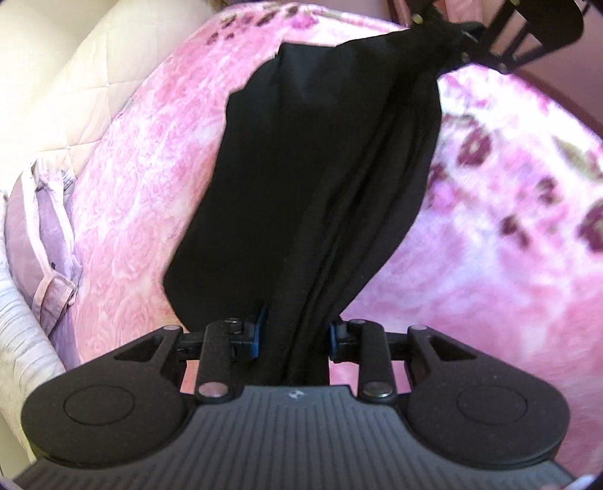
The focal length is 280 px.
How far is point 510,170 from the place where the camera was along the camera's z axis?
0.625ft

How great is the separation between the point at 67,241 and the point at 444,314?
750 mm

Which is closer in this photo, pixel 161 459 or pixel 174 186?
pixel 161 459

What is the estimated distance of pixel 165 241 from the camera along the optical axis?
349 millimetres

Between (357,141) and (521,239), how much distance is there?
0.512 ft

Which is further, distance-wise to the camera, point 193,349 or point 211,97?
point 211,97

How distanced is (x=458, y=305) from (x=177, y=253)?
0.981 ft

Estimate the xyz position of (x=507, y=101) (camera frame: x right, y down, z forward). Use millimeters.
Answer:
(216, -149, 200)

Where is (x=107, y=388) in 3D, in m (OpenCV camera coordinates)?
(-0.048, 0.035, 0.052)

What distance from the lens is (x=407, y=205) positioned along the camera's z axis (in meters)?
0.168

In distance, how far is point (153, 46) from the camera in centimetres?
54.8

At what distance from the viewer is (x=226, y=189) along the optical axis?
29.4 cm

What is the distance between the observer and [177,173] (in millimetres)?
382

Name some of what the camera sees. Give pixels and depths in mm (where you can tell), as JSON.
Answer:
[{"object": "lilac pillow", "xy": [49, 234]}, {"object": "cream quilted panel", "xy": [75, 75]}, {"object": "black garment", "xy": [320, 169]}, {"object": "pink floral blanket", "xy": [490, 245], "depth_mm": 191}]

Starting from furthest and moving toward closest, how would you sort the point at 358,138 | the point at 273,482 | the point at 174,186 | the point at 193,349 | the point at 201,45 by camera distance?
the point at 201,45, the point at 174,186, the point at 358,138, the point at 193,349, the point at 273,482

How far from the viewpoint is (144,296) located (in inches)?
13.52

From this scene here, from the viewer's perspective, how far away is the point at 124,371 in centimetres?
6.1

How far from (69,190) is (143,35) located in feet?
1.650
